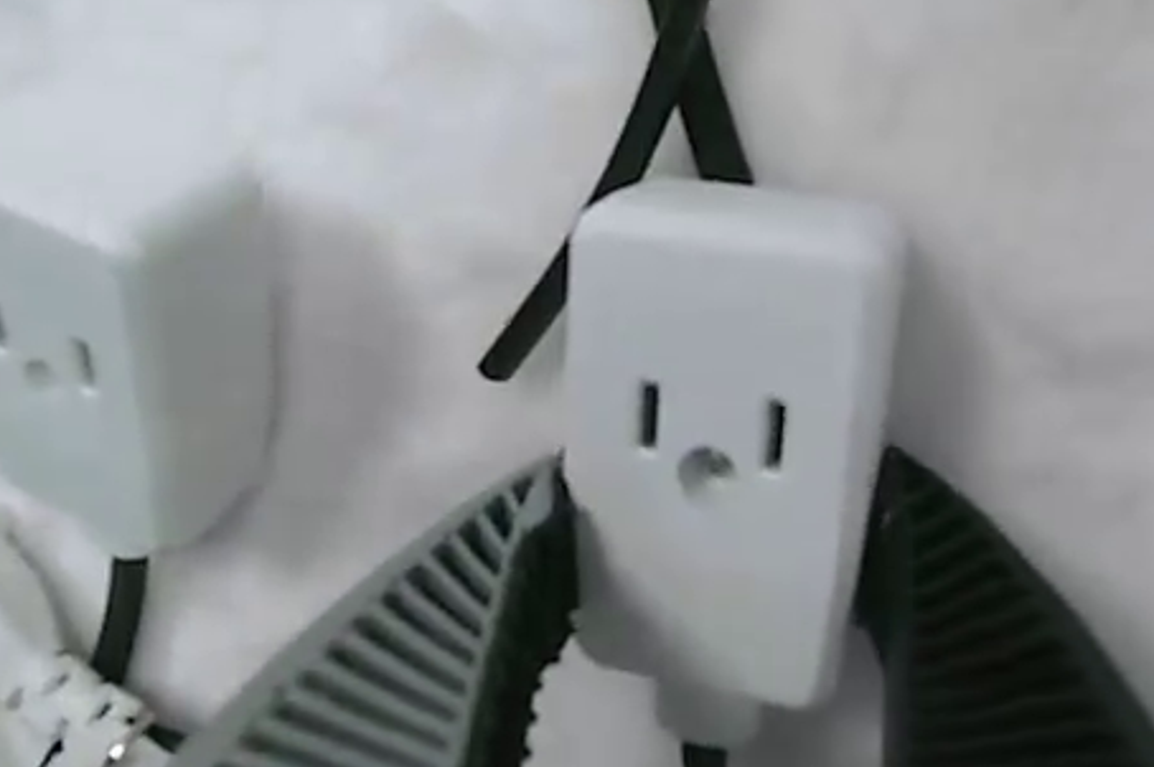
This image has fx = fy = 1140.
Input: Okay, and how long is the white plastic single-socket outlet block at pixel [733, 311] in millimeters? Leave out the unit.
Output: 49
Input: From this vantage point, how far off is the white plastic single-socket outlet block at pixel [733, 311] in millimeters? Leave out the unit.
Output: 99
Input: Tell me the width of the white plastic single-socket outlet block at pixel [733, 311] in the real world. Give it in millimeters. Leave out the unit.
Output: 29
